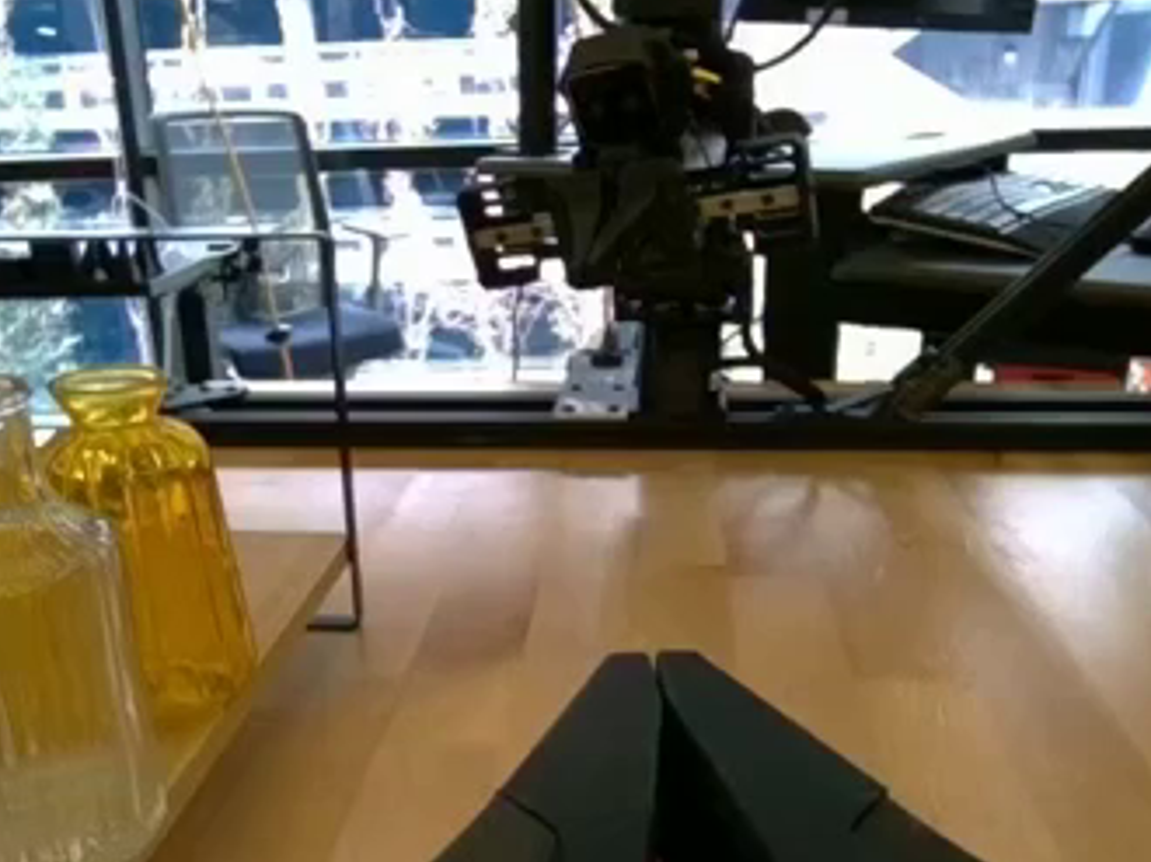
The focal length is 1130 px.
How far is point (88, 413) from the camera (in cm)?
32.7
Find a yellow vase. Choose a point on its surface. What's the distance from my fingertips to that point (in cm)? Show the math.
Where the fingertips would meet: pixel (644, 702), depth ≈ 11.0 cm
Yellow vase: pixel (123, 458), depth ≈ 33.0 cm
Forward = object depth − fingertip depth = 33.0 − 11.0 = 22.0 cm
Right of the fingertips ≈ -13.2 cm
Down from the fingertips ≈ -3.2 cm
Total distance = √(forward² + right² + down²) = √(22.0² + (-13.2)² + (-3.2)²) = 25.9 cm
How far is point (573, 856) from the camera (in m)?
0.066
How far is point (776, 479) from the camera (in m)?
0.672
